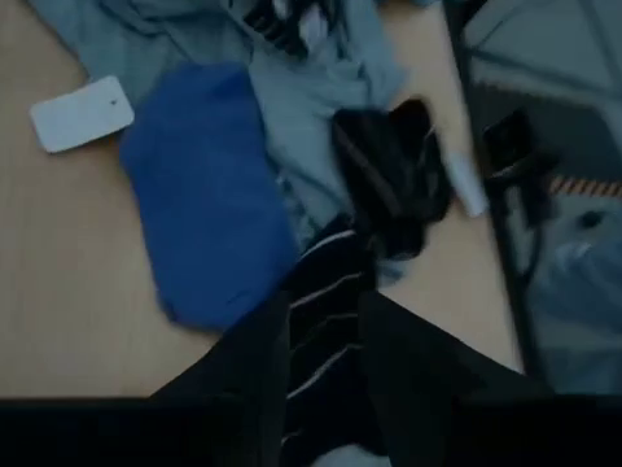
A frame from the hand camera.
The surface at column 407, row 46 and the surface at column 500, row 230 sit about 17.7 centimeters from each other.
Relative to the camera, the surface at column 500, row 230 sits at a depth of 32.7 centimeters.
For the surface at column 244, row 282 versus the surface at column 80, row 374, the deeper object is the surface at column 244, row 282.
